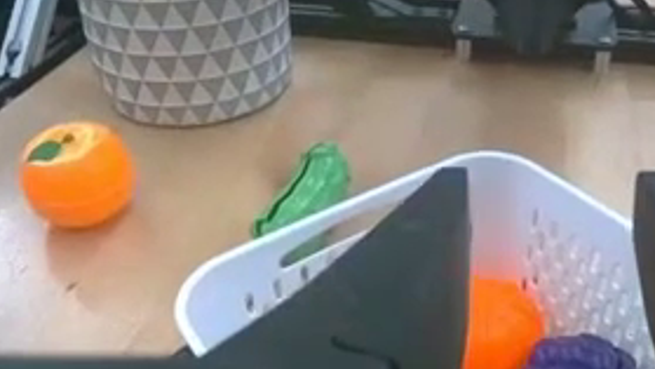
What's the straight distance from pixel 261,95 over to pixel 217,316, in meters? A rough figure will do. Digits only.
0.28
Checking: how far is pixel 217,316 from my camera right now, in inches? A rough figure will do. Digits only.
11
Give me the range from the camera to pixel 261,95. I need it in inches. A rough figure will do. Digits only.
21
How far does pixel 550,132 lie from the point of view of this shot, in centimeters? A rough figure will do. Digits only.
49
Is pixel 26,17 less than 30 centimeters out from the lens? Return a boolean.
False
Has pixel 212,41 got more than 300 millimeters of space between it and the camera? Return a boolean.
True
